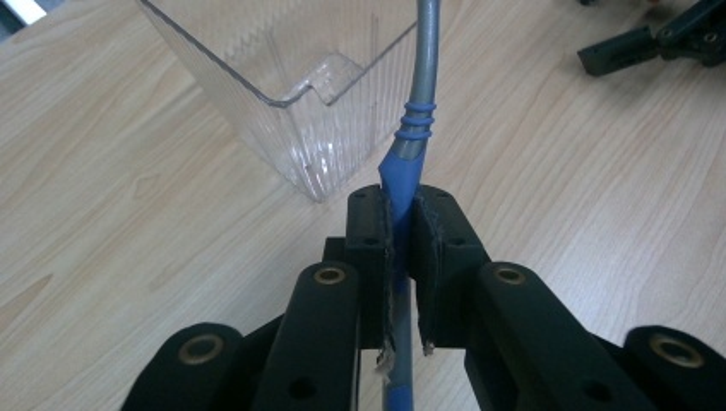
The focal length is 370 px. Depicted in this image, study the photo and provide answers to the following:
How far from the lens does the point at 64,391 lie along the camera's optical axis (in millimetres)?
197

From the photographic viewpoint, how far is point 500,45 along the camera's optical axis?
276mm

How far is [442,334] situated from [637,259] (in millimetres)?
193

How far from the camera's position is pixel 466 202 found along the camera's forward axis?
23.0cm

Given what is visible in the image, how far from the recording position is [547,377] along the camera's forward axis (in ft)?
0.162

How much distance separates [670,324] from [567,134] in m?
0.125

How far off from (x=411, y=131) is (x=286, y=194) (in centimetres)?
15.2

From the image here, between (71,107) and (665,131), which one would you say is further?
(71,107)

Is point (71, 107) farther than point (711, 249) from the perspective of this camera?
Yes

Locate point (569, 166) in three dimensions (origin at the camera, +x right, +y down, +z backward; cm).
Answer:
(13.2, -2.5, -23.7)

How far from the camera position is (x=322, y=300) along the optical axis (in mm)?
66

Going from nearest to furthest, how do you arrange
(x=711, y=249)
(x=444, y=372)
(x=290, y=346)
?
(x=290, y=346) → (x=444, y=372) → (x=711, y=249)

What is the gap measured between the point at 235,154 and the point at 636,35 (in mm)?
265

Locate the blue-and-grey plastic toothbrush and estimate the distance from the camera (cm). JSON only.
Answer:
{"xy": [411, 129], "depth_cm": 9.7}

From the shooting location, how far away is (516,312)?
62 millimetres

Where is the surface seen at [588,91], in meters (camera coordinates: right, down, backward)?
(0.158, -0.080, -0.259)

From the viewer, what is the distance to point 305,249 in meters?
0.222

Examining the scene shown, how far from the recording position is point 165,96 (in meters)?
0.268
